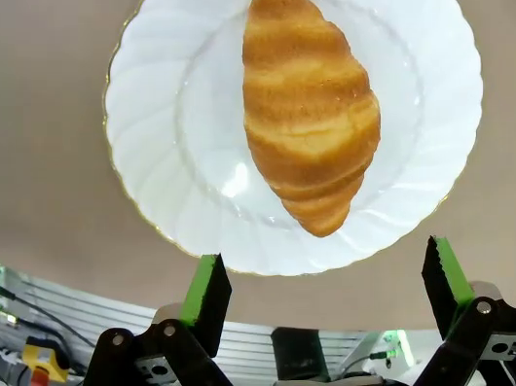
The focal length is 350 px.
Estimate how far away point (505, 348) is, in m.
0.08
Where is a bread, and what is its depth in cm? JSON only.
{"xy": [312, 113], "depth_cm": 15.2}
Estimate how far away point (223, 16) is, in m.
0.16
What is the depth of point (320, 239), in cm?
23.7
